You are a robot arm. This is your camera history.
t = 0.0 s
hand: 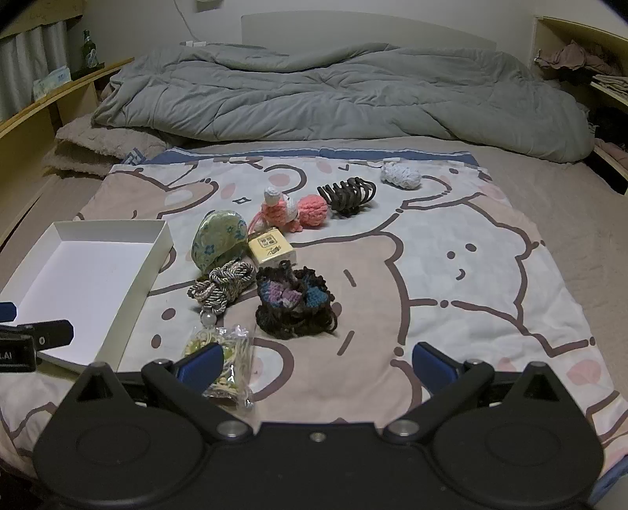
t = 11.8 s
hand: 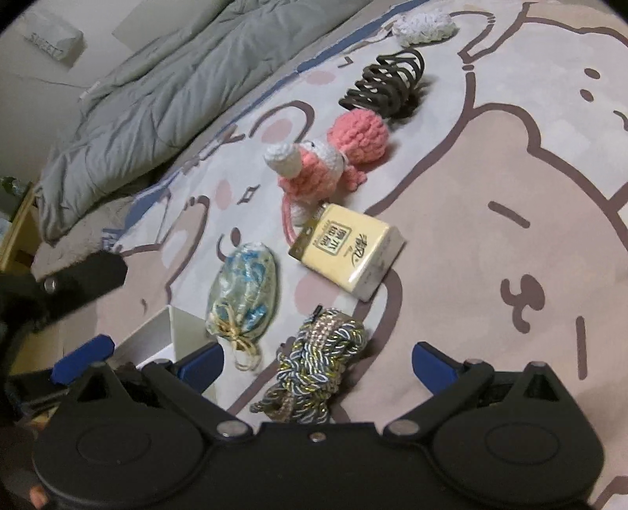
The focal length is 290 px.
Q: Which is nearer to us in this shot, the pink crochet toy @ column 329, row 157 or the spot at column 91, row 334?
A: the pink crochet toy @ column 329, row 157
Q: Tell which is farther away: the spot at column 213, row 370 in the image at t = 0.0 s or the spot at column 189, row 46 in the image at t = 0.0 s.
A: the spot at column 189, row 46 in the image at t = 0.0 s
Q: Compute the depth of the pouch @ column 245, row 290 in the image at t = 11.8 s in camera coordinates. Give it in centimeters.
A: about 23.0 cm
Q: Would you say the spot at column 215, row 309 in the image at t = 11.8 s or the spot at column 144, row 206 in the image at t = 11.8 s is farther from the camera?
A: the spot at column 144, row 206 in the image at t = 11.8 s
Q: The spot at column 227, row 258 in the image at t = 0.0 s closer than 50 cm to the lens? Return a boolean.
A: true
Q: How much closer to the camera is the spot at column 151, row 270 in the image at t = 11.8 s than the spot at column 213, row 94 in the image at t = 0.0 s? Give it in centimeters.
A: 30.7 cm
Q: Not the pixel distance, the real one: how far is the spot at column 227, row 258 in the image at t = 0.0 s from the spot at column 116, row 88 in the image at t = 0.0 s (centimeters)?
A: about 70.0 cm
